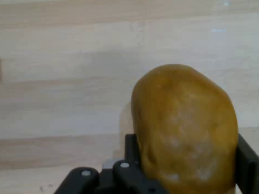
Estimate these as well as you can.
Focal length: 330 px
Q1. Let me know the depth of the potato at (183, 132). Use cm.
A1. 15.3 centimetres

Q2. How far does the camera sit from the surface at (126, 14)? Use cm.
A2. 28.8 centimetres

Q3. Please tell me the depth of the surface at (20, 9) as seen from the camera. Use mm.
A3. 292 millimetres

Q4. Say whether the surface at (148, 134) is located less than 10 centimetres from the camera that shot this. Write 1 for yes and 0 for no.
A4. 0

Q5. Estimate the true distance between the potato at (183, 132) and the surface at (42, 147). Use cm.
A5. 15.0 centimetres

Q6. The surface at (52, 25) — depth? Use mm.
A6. 289 millimetres

